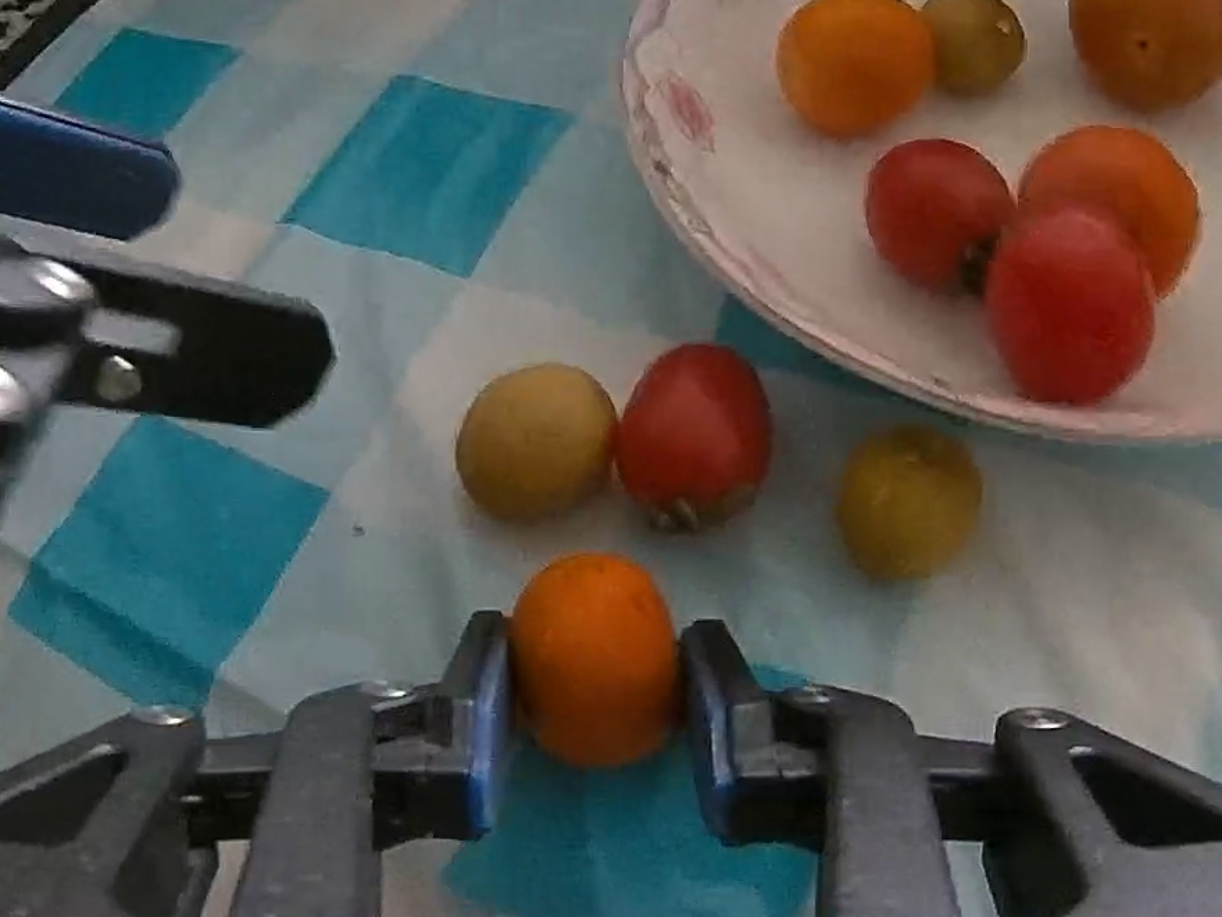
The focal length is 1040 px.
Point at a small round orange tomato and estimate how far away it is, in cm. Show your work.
Pixel: (593, 659)
Edges: (581, 553), (608, 767)
Size in the image = √((608 - 581)² + (767 - 553)²) = 216 px
Real size ≈ 3.0 cm
Depth = focal length · real size / size in the image = 1040 · 3.0 / 216 = 14.4 cm
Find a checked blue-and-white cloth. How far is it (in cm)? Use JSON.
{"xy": [364, 163], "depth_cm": 24.9}
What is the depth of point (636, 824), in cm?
15.5
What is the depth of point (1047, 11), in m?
0.233
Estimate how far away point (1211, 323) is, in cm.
17.9
